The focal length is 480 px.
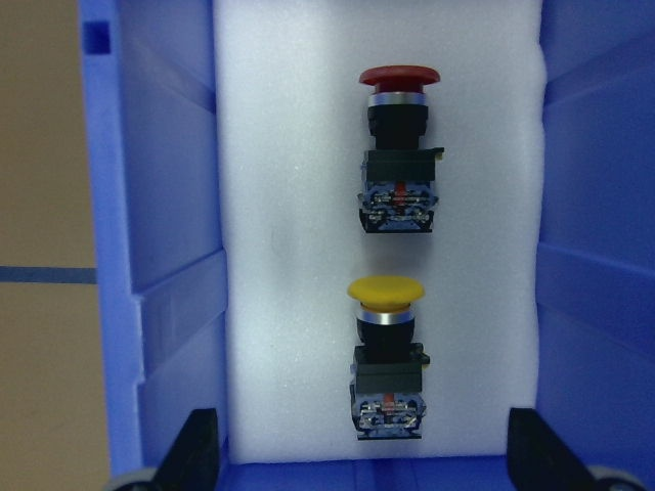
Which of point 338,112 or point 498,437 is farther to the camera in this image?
point 498,437

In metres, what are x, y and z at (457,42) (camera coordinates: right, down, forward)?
(0.064, -0.107, 0.251)

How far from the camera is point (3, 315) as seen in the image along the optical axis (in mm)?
312

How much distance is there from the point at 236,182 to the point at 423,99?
0.107 metres

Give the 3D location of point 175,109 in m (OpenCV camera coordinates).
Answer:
(-0.069, -0.059, 0.206)

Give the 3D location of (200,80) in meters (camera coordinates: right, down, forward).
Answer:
(-0.066, -0.080, 0.232)

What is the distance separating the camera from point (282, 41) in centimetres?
25.2

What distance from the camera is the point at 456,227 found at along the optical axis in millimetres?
264

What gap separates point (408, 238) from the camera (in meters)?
0.265

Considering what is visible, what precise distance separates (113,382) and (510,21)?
0.820ft

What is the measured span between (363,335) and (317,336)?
0.037m

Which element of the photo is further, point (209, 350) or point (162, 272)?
point (209, 350)

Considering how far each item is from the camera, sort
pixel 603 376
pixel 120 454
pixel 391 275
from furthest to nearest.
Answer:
pixel 391 275 > pixel 603 376 > pixel 120 454

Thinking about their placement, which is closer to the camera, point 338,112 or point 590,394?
point 590,394

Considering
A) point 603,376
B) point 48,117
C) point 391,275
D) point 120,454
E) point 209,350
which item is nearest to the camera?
point 120,454

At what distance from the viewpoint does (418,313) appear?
10.62 inches

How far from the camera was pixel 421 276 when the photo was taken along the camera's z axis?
267 millimetres

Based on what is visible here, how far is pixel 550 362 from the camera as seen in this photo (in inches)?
10.07

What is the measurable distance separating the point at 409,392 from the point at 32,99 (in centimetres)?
28.0

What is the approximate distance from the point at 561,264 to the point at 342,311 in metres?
0.117

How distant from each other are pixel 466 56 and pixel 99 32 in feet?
0.582

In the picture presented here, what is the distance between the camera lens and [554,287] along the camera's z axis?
0.244 meters

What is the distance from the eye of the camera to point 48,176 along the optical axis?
29.7 centimetres
